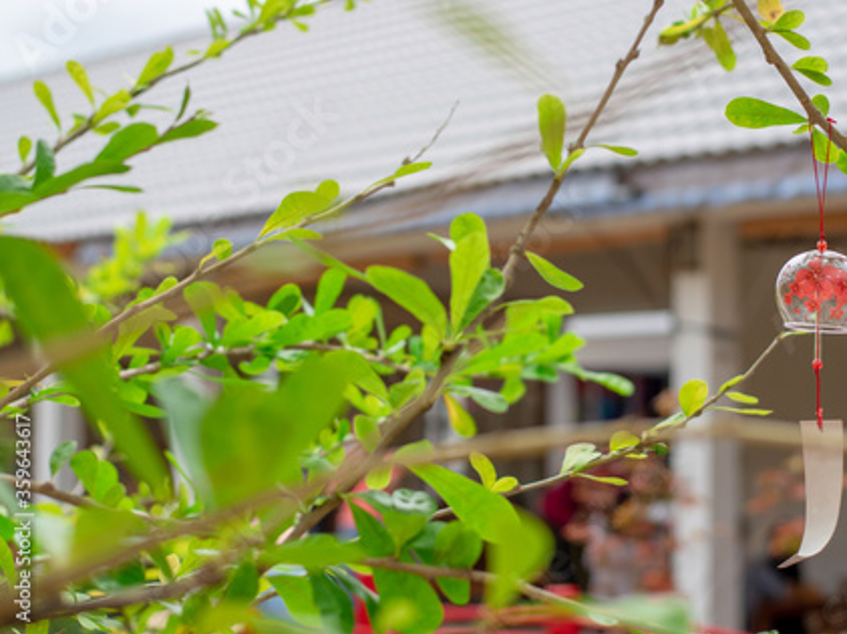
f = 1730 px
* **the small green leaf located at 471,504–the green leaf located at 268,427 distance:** 22.0 cm
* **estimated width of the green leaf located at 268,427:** 3.3 cm
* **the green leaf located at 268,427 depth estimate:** 47.1 cm
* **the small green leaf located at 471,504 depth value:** 68.0 cm
